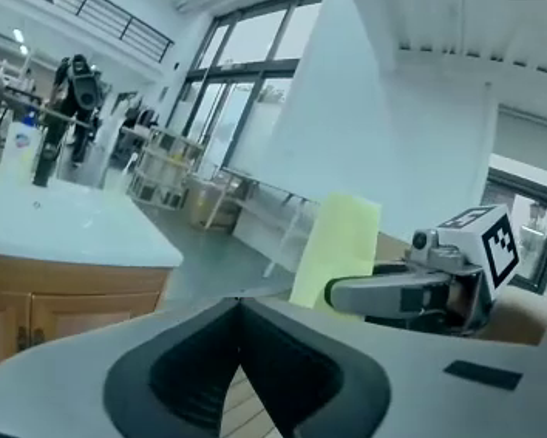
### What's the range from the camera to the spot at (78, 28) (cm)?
~293.8 cm

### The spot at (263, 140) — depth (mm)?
~3324 mm

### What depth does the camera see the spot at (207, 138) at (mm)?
~3975 mm

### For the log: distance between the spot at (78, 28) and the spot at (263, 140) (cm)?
~497.0 cm

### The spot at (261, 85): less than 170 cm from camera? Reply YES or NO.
NO

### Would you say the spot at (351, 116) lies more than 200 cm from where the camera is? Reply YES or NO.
YES

